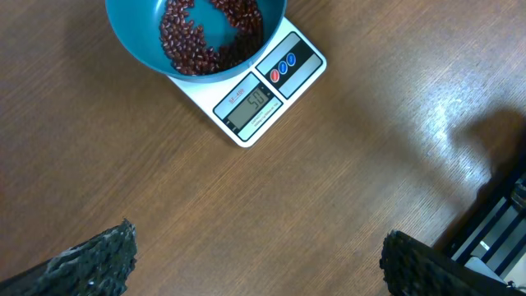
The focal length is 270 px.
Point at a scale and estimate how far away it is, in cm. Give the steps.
Location: (245, 101)
Edges: (207, 114), (295, 27)
Size in the image = √((295 − 207)² + (114 − 27)²) = 124 px
Real size ≈ 15.2 cm
Depth = focal length × real size / size in the image = 270 × 15.2 / 124 = 33.1 cm
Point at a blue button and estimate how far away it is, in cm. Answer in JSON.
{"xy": [291, 57], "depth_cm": 32.7}
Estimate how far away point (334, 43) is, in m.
0.35
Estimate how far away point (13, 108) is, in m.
0.33
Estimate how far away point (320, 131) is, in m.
0.34
